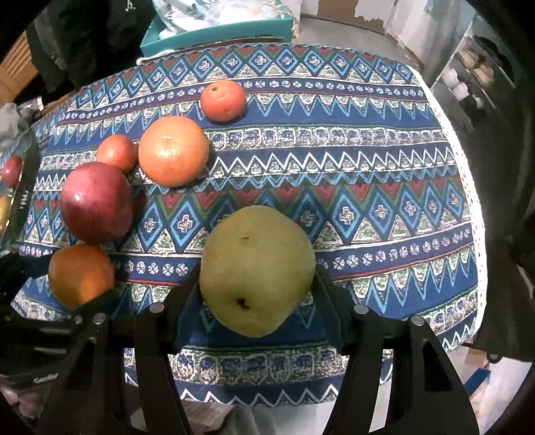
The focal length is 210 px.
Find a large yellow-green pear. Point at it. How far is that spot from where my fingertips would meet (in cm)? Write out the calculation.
Where the fingertips would meet: at (260, 273), depth ≈ 12.9 cm
Large yellow-green pear: at (259, 263), depth ≈ 8.1 cm
Ahead = object depth - fingertip depth = 8.1 - 12.9 = -4.8 cm
Right of the fingertips ≈ -0.1 cm
Down from the fingertips ≈ -1.8 cm
Distance = √(ahead² + right² + down²) = √((-4.8)² + (-0.1)² + (-1.8)²) = 5.1 cm
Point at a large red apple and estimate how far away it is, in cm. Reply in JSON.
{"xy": [95, 198], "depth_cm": 11.9}
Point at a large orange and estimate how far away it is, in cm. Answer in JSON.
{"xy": [173, 148], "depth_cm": 14.5}
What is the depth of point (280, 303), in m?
0.081
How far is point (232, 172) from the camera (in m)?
0.191
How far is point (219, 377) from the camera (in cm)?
11.5
